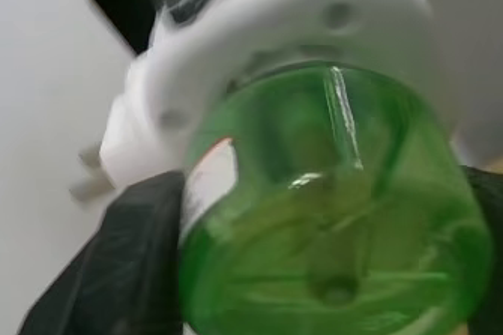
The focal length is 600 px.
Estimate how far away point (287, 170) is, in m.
0.076
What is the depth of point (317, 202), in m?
0.074
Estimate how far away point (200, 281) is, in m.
0.079
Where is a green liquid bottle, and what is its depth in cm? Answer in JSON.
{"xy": [337, 242], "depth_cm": 7.7}
